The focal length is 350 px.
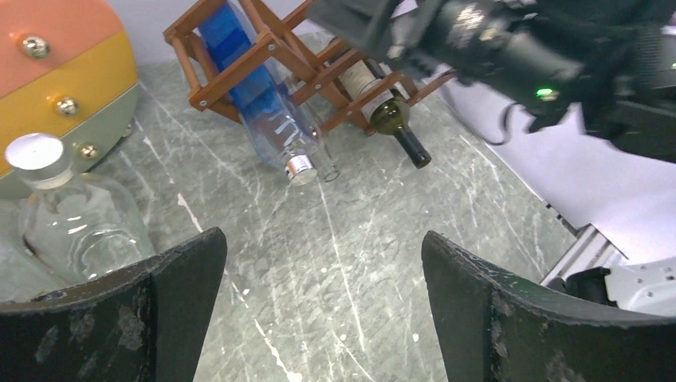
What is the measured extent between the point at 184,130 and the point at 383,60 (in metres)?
0.405

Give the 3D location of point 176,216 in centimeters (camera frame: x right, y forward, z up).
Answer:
(-22.5, 48.1, -3.2)

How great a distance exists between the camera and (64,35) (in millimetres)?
340

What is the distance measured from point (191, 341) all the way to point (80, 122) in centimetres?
41.5

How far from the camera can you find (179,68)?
2.059 ft

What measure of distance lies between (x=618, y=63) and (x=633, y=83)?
0.016m

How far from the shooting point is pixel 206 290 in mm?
125

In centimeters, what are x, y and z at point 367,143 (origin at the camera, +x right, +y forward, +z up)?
(5.9, 65.8, 9.5)

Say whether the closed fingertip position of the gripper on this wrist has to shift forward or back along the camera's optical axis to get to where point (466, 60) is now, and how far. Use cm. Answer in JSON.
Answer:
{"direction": "forward", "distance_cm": 10.3}

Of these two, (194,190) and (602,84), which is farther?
(194,190)

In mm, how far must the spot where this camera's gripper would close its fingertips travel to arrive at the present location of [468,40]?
186

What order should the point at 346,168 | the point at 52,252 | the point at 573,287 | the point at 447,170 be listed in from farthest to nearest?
the point at 447,170
the point at 346,168
the point at 573,287
the point at 52,252

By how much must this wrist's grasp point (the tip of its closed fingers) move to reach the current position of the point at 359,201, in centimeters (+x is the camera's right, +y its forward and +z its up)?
(4.3, 43.1, 0.3)

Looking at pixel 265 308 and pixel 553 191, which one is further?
pixel 553 191

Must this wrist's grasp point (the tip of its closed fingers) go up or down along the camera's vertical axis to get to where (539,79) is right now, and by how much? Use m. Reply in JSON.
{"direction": "up", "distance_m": 0.094}

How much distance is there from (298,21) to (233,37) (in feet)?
0.369

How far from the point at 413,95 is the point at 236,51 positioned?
0.325 m

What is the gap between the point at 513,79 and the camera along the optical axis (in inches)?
9.39

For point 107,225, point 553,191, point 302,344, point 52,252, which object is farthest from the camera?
point 553,191

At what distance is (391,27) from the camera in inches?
10.31

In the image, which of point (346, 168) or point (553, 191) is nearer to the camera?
point (346, 168)

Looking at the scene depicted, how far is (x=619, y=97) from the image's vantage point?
20.9cm

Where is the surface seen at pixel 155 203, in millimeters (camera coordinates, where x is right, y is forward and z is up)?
(-255, 481, -14)

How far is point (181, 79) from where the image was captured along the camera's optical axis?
2.013 feet

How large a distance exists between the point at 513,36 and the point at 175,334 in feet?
0.847

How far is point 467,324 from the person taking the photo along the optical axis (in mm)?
96

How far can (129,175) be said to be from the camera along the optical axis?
1.619ft
